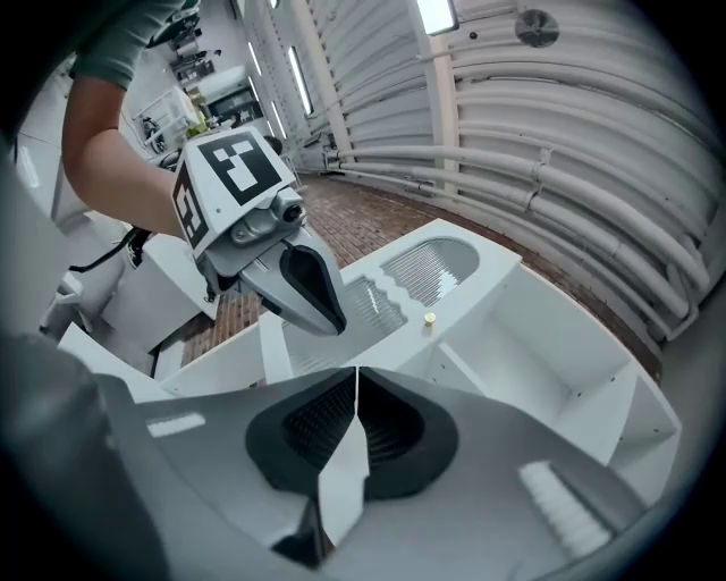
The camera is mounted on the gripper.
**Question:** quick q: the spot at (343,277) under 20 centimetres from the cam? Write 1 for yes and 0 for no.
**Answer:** 0

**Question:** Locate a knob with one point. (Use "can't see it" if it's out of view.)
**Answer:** (429,320)

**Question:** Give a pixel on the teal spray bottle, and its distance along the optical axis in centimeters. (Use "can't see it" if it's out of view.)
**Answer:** can't see it

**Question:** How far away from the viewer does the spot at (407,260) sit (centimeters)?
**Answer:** I'd estimate 44.7 centimetres.

